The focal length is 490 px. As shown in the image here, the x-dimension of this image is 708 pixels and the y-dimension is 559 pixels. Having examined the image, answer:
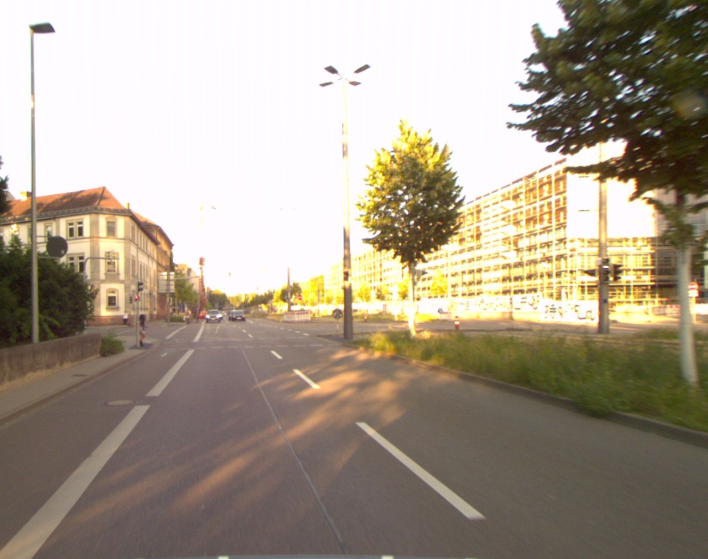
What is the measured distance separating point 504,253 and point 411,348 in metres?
75.8

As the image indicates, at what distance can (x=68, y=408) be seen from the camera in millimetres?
7651

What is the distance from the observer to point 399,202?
18909 mm

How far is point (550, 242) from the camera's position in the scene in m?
76.6

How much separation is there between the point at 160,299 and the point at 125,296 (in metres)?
24.2

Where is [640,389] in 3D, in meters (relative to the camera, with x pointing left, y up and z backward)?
(-3.67, -1.52, -7.71)

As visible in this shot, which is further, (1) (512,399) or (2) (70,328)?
(2) (70,328)

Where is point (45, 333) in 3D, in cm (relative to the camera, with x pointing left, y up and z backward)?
(850, -145, -1175)

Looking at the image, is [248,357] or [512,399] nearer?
[512,399]

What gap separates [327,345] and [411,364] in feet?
27.6

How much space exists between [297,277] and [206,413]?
5917 centimetres

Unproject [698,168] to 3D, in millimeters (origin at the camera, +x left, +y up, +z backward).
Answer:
(-4228, 1388, -7840)

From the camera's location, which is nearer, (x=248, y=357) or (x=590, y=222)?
(x=248, y=357)

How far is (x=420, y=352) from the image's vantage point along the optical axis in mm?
15681

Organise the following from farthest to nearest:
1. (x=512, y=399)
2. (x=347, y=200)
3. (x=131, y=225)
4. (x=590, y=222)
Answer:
(x=590, y=222)
(x=131, y=225)
(x=347, y=200)
(x=512, y=399)

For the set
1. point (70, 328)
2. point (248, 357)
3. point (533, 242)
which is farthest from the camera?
point (533, 242)

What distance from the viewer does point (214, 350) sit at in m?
19.4

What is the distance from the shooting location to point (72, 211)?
4614 cm

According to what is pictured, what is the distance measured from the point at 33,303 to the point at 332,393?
794 centimetres

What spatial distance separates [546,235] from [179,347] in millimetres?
66371

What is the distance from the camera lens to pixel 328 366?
13.9 meters

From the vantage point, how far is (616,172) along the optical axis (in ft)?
27.3

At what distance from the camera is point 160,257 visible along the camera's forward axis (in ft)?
243
